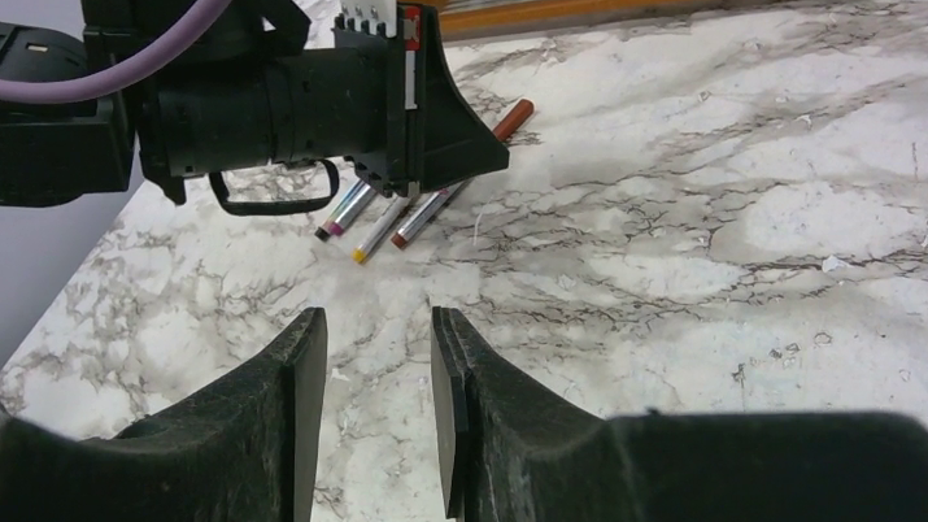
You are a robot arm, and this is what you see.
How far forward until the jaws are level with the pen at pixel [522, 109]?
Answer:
The pen at pixel [522, 109]: 25.4 cm.
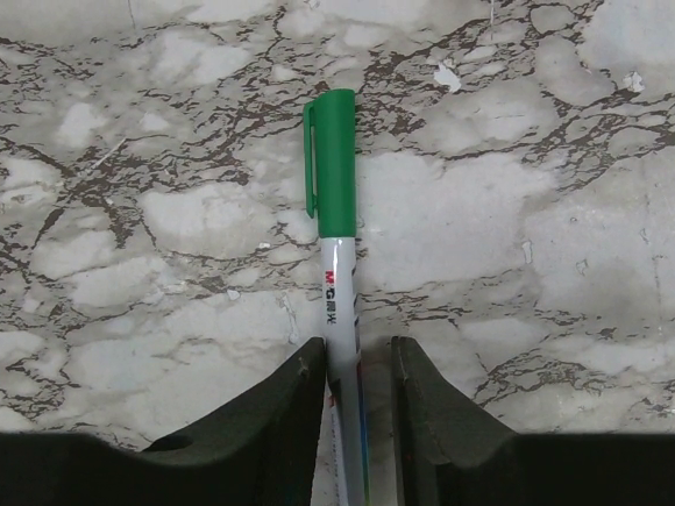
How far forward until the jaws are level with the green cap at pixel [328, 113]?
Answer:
The green cap at pixel [328, 113]: 4.3 cm.
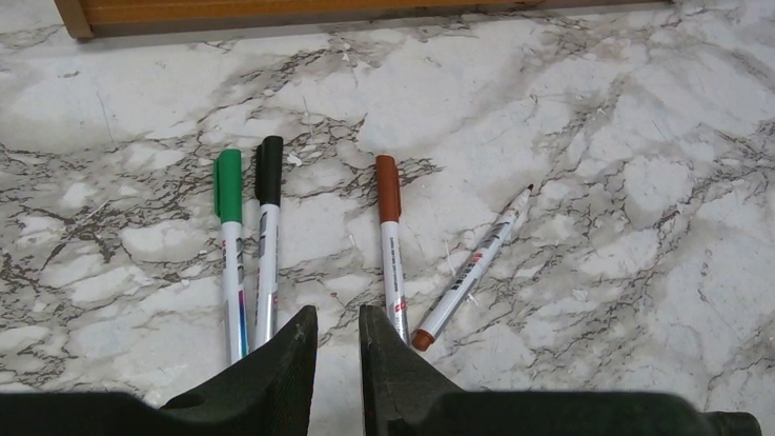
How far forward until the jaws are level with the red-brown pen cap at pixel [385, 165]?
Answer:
The red-brown pen cap at pixel [385, 165]: 12.8 cm.
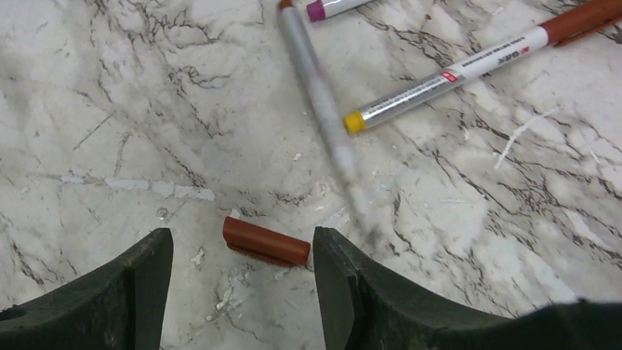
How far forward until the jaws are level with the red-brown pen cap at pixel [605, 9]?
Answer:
The red-brown pen cap at pixel [605, 9]: 9.3 cm.
